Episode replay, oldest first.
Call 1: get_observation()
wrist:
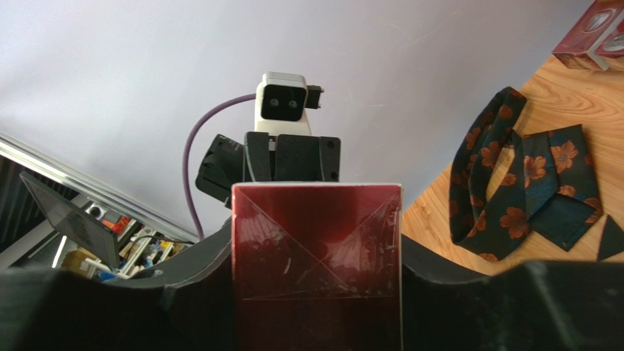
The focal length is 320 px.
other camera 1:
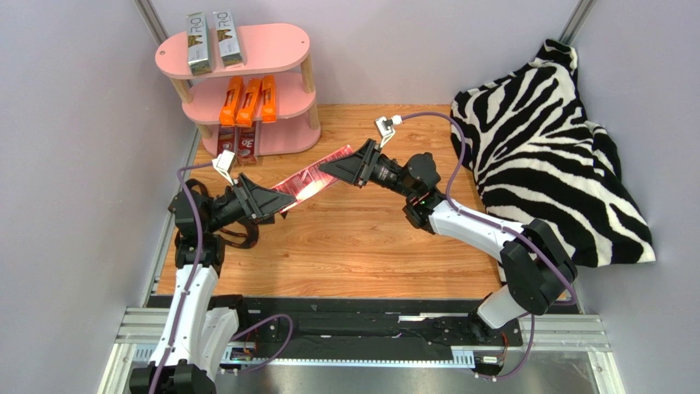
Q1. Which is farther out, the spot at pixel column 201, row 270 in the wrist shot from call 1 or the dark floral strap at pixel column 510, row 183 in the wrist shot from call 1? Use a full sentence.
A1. Of the spot at pixel column 201, row 270 in the wrist shot from call 1 and the dark floral strap at pixel column 510, row 183 in the wrist shot from call 1, the one sitting further away is the dark floral strap at pixel column 510, row 183 in the wrist shot from call 1.

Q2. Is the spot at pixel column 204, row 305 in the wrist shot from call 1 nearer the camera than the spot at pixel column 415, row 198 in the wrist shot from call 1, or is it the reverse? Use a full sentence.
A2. The nearer to the camera, of the spot at pixel column 204, row 305 in the wrist shot from call 1 and the spot at pixel column 415, row 198 in the wrist shot from call 1, is the spot at pixel column 204, row 305 in the wrist shot from call 1.

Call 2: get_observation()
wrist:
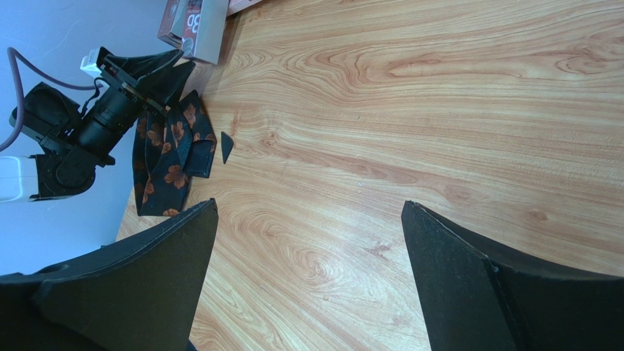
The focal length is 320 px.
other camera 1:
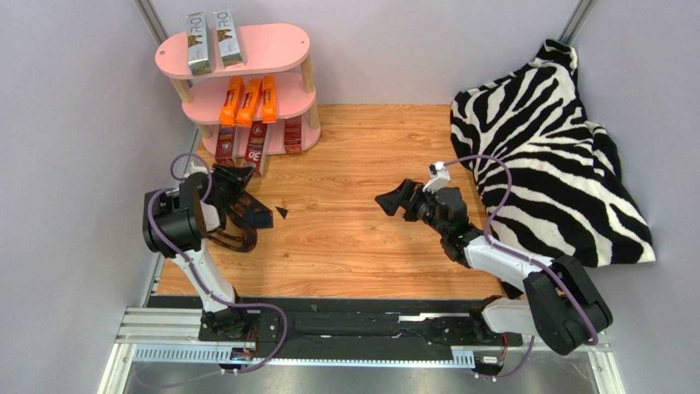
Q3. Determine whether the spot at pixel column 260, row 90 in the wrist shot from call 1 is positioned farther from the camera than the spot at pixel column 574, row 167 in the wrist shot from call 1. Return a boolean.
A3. False

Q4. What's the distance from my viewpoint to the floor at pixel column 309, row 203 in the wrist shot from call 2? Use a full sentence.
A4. The camera is separated from the floor at pixel column 309, row 203 in the wrist shot from call 2 by 12.7 inches.

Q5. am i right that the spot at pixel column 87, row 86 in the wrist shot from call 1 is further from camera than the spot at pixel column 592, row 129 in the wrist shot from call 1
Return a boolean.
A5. True

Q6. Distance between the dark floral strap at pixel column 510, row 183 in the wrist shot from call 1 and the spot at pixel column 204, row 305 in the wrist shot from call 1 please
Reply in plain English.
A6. Straight-line distance, the dark floral strap at pixel column 510, row 183 in the wrist shot from call 1 to the spot at pixel column 204, row 305 in the wrist shot from call 1: 19.3 inches.

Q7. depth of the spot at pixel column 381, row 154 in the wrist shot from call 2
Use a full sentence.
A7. From where the picture was taken, the spot at pixel column 381, row 154 in the wrist shot from call 2 is about 10.9 inches away.

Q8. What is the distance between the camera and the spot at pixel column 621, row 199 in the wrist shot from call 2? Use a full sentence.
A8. The camera is separated from the spot at pixel column 621, row 199 in the wrist shot from call 2 by 6.7 inches.

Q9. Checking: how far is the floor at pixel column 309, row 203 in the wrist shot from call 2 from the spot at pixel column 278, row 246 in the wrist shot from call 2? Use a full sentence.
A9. Measured point to point, the floor at pixel column 309, row 203 in the wrist shot from call 2 and the spot at pixel column 278, row 246 in the wrist shot from call 2 are 2.3 inches apart.

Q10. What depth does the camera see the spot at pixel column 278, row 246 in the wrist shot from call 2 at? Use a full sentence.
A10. The camera sees the spot at pixel column 278, row 246 in the wrist shot from call 2 at a depth of 13.3 inches.

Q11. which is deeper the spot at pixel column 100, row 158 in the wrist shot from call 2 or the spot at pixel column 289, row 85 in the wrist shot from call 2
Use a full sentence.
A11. Between the spot at pixel column 100, row 158 in the wrist shot from call 2 and the spot at pixel column 289, row 85 in the wrist shot from call 2, the one lying at greater depth is the spot at pixel column 100, row 158 in the wrist shot from call 2.

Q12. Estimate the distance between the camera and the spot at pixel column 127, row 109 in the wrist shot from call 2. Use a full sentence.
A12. The estimated depth of the spot at pixel column 127, row 109 in the wrist shot from call 2 from the camera is 18.2 inches.

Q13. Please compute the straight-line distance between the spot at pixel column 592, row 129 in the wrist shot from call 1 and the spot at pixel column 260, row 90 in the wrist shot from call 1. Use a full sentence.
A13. The real-world distance between the spot at pixel column 592, row 129 in the wrist shot from call 1 and the spot at pixel column 260, row 90 in the wrist shot from call 1 is approximately 16.9 inches.

